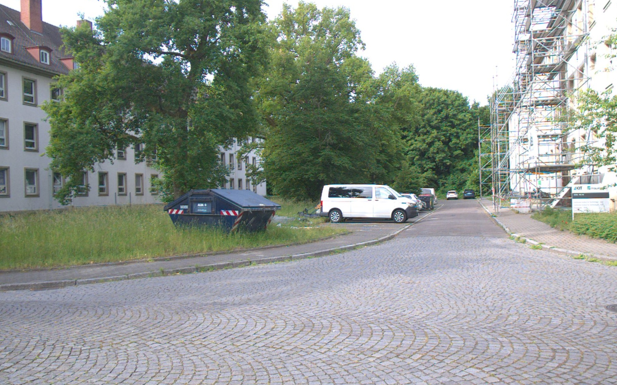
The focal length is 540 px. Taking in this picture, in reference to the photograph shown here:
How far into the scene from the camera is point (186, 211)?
56.9 feet

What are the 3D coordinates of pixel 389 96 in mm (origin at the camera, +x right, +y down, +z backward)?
(9200, -10344, -61368)

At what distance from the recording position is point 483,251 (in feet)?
44.5

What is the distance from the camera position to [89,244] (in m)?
14.4

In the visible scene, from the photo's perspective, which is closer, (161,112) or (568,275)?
(568,275)

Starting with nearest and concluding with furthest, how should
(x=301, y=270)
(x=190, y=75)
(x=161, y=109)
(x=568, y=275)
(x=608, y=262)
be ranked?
(x=568, y=275), (x=301, y=270), (x=608, y=262), (x=190, y=75), (x=161, y=109)

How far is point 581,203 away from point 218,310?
56.0 feet

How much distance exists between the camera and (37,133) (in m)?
44.6

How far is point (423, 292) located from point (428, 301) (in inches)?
29.1

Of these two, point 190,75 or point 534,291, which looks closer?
point 534,291

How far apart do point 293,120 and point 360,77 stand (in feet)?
40.6

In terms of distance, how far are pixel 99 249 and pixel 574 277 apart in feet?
36.4

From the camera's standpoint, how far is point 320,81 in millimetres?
45506

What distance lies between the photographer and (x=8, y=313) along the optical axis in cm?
750

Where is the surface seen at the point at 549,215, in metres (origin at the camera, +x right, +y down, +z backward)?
(10.33, 0.96, -23.12)

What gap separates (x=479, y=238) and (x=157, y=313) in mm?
13026

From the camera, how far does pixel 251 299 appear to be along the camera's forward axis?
26.6 feet

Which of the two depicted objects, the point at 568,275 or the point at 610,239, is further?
the point at 610,239

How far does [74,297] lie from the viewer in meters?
9.10

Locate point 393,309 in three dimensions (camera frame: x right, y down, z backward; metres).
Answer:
(1.07, 1.42, -6.88)

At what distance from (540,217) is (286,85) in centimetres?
2782

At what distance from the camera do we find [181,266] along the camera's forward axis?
12.8 m

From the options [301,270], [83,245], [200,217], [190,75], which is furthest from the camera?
[190,75]
